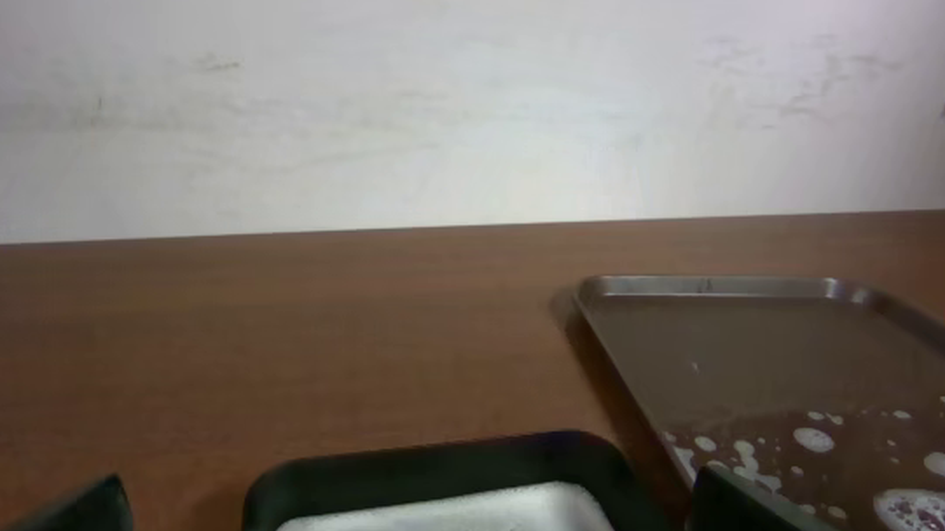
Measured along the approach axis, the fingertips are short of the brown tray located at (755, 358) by 30.4 centimetres.
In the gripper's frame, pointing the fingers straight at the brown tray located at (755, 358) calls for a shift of 26.5 centimetres to the right and 16.2 centimetres down.
